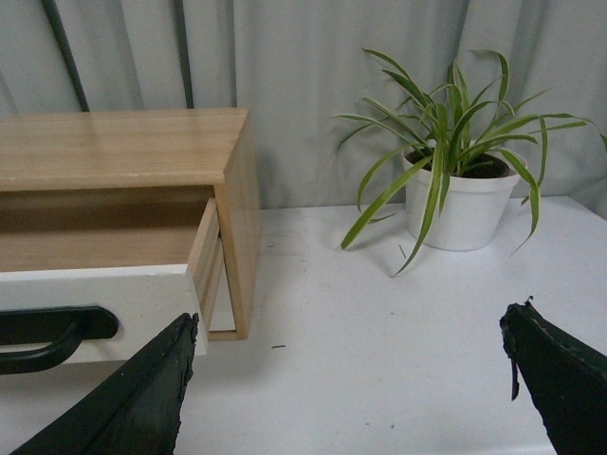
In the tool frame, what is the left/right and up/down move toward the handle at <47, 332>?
17 cm left, 11 cm down.
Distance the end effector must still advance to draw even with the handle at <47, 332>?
10 cm.
